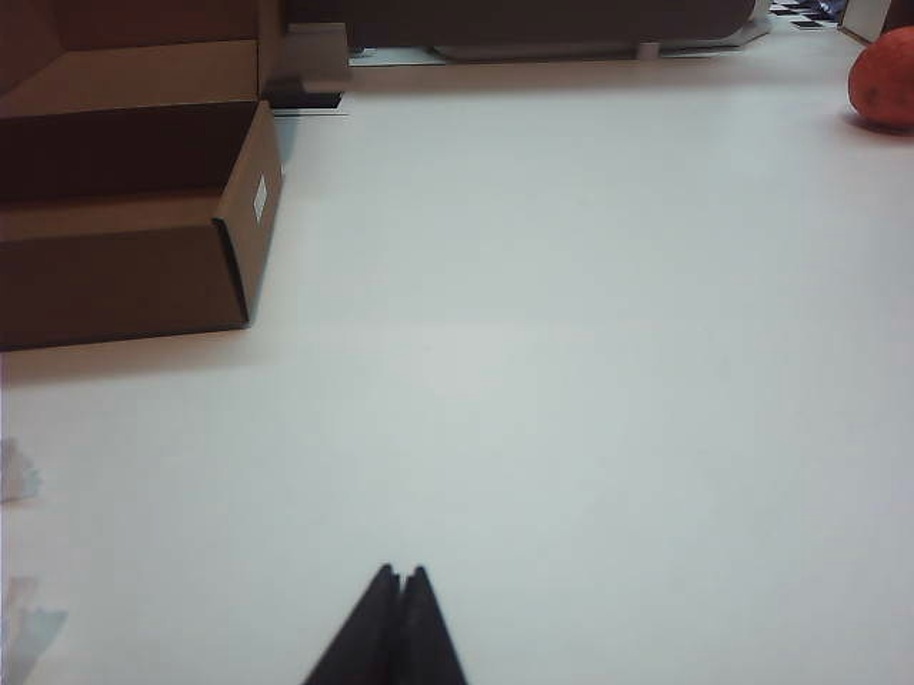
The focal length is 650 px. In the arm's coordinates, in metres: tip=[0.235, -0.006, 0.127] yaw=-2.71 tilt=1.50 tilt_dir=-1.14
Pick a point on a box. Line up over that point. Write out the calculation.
Box: pixel (129, 250)
Spot straight below the gripper: below the picture
Offset right in the picture: about -0.151 m
Offset up in the picture: about 0.212 m
Picture right, in the arm's axes = (cos(yaw), sin(yaw)) = (cos(-2.71), sin(-2.71)) = (-0.908, -0.418)
Picture up, in the arm's axes = (-sin(yaw), cos(yaw)) = (0.418, -0.908)
Move = offset right * picture right + offset up * picture up = -0.151 * (-0.908, -0.418) + 0.212 * (0.418, -0.908) = (0.226, -0.129) m
Goal = tip + move = (0.235, -0.006) + (0.226, -0.129) = (0.461, -0.135) m
Distance to move = sqrt(0.226^2 + (-0.129)^2) = 0.260 m
Already lined up (within 0.02 m)? 0.260 >= 0.02, so no
